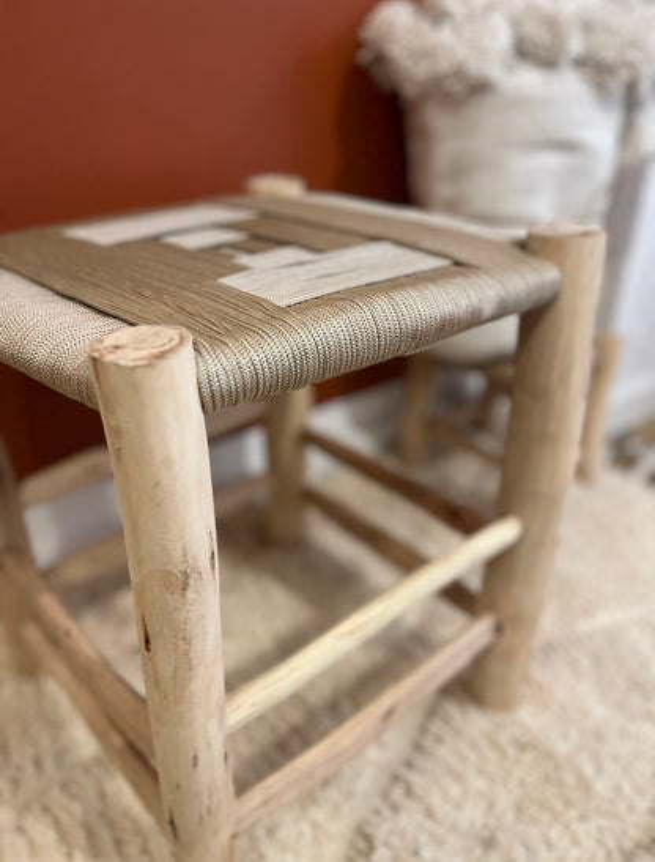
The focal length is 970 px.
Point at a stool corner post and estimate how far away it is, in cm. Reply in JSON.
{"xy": [540, 451], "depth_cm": 89.1}
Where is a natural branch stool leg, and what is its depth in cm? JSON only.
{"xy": [170, 572], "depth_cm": 67.6}
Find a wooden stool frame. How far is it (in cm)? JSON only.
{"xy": [484, 408], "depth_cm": 145.6}
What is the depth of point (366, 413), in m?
1.453
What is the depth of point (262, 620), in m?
1.138
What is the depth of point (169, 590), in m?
0.681
